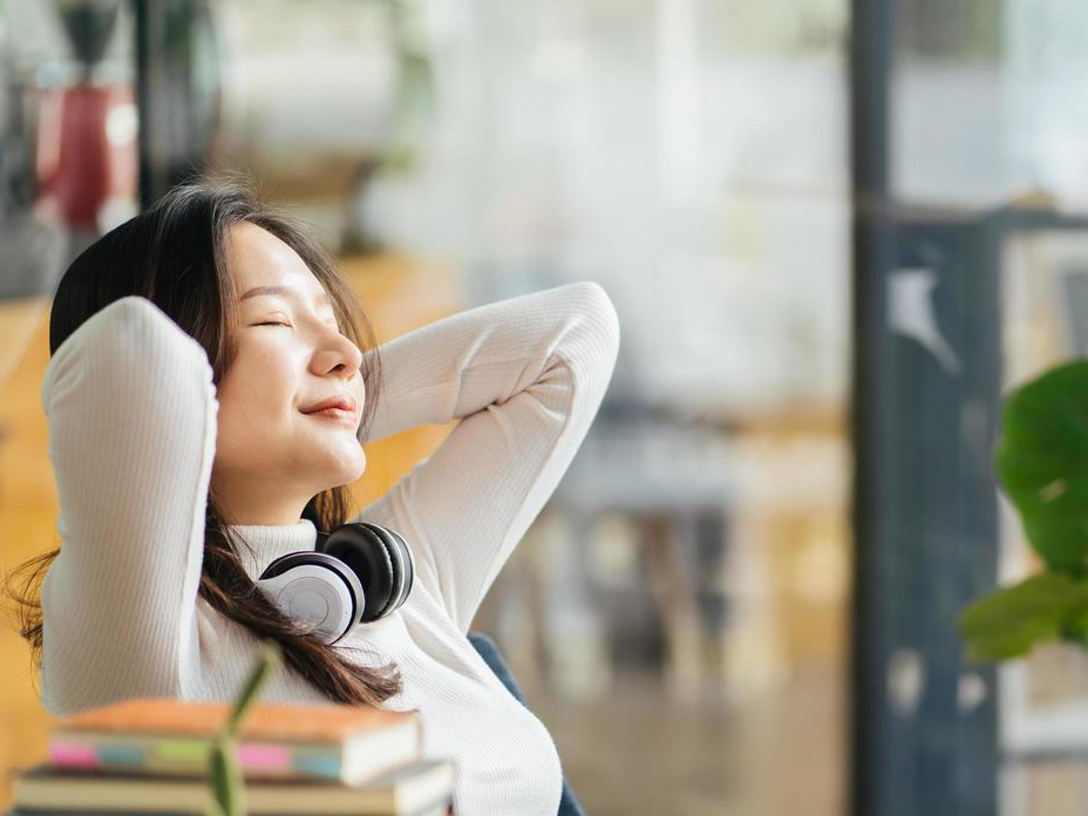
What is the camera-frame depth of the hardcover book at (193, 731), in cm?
270.3
